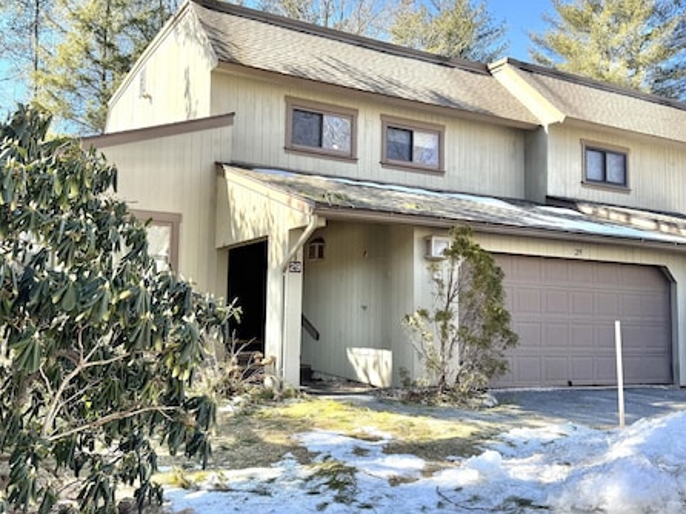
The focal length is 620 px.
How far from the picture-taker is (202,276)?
33.3 feet

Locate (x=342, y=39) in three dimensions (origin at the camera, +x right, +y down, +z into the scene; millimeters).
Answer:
(-29, -4719, 13451)

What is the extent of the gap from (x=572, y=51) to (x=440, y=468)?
1070 inches

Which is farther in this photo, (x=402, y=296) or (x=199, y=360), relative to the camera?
(x=402, y=296)

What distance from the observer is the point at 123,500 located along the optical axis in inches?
169

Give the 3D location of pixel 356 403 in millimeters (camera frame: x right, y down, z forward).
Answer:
(161, 1886, 7976)

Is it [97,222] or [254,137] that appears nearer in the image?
[97,222]

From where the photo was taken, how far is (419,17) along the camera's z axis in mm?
25928

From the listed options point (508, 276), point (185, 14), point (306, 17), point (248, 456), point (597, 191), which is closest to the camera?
point (248, 456)

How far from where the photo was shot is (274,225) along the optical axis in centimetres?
873

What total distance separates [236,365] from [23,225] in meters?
5.88

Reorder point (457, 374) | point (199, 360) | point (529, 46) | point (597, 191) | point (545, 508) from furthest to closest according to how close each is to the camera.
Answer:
point (529, 46), point (597, 191), point (457, 374), point (545, 508), point (199, 360)

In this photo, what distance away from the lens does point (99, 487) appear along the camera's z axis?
280 cm

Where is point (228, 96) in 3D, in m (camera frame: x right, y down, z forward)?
(-2.03, -2.84, 10.83)

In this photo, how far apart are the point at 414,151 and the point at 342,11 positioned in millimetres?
13507

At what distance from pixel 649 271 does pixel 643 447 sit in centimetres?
833

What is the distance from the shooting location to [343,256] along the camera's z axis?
36.2ft

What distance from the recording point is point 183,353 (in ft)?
9.63

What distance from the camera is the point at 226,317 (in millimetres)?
3435

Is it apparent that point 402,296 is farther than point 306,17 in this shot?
No

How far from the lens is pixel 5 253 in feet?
8.68

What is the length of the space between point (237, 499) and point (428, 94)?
10.2 meters

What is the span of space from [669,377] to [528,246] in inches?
159
